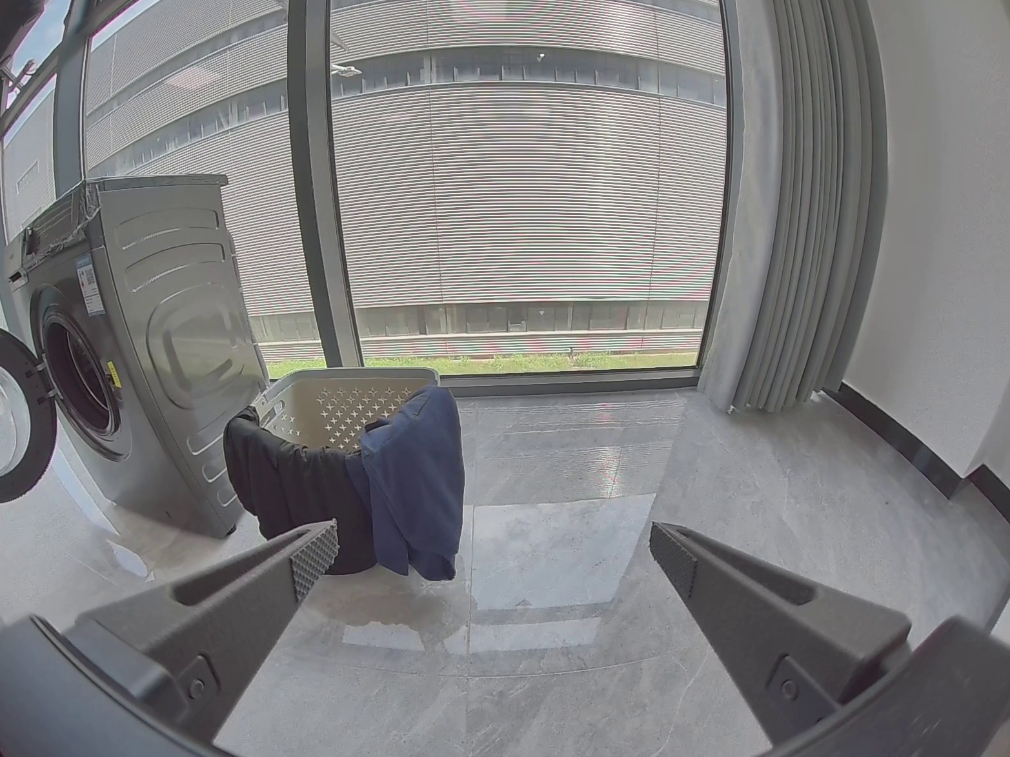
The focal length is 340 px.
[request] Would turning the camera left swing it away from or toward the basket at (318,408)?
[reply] toward
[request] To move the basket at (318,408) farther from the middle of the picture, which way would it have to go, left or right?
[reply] left
